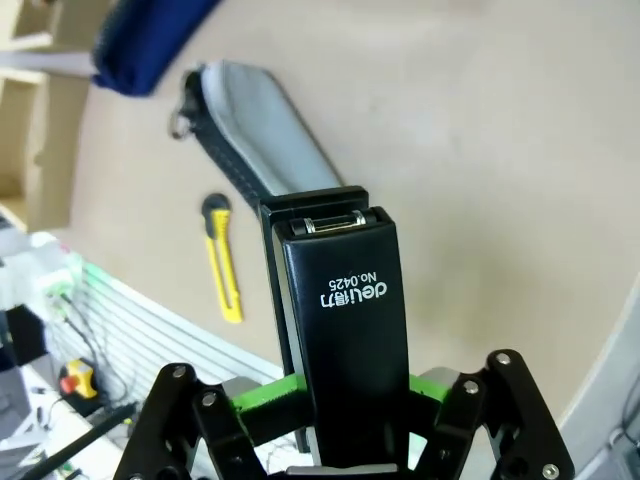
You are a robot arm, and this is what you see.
[request] Please determine how far apart the black rectangular stapler at (340, 301) and point (60, 442) are.
[reply] It comes to 116.6 cm.
[request] Please determine how far apart point (58, 153) and point (303, 156) are.
[reply] It comes to 38.7 cm.
[request] Please determine how far apart point (424, 100) and point (179, 73) are.
[reply] It comes to 27.9 cm.
[request] Please determine how far apart point (337, 131) and point (510, 163) are.
[reply] It comes to 16.0 cm.
[request] What's the depth to point (337, 131)?
[reply] About 32.8 cm from the camera.
[request] What's the z-distance of the black rectangular stapler at (340, 301) from the camera?
[reply] Its depth is about 10.8 cm.
[request] Estimate depth: point (60, 442).
[reply] Roughly 76.8 cm from the viewpoint.
